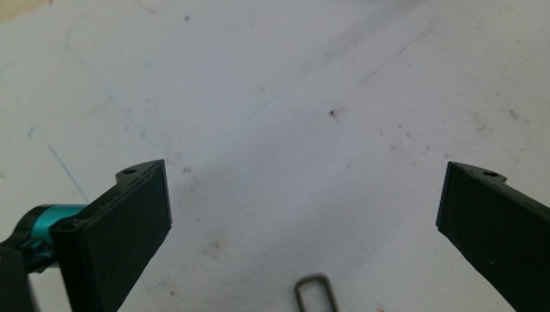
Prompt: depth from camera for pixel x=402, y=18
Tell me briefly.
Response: Maybe 260 mm.

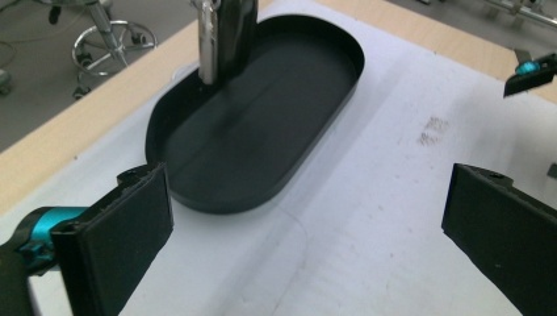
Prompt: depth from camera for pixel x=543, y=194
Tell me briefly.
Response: Maybe 296 mm.

